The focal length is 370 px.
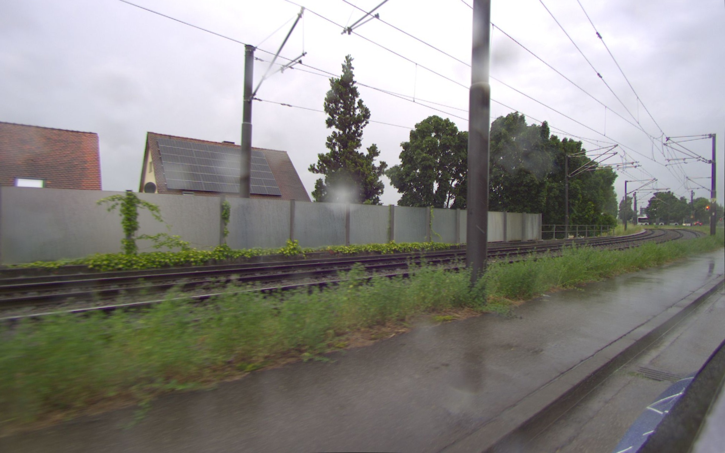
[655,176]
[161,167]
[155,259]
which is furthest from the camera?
[655,176]

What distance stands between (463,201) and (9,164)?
24021 millimetres

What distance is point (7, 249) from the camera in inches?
335

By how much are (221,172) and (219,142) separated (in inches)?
155

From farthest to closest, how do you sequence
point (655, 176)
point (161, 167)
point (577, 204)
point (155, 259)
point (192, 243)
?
point (655, 176) → point (577, 204) → point (161, 167) → point (192, 243) → point (155, 259)

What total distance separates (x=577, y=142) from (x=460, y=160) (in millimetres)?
18191

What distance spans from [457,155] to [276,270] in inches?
529

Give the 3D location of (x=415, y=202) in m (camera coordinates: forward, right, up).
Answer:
(20.63, 3.18, 1.05)

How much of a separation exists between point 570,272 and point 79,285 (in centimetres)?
1027

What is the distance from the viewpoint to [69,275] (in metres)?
8.43

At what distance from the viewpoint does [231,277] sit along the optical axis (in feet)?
31.2

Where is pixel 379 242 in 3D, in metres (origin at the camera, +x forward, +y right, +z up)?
(15.99, 0.95, -0.82)

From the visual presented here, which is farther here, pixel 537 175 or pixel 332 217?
pixel 537 175

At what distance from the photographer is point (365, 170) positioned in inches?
1008

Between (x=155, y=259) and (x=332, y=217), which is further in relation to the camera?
(x=332, y=217)

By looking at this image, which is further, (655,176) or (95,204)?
(655,176)

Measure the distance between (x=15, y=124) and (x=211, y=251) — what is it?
19.2m

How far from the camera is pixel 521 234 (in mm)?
24183

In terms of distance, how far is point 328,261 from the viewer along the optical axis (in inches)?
468

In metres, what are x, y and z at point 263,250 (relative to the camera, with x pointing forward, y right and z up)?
(12.45, -3.15, -0.90)

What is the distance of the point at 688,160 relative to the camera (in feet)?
89.6

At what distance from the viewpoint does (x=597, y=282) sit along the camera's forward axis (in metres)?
8.88

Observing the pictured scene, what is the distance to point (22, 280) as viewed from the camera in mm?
7916
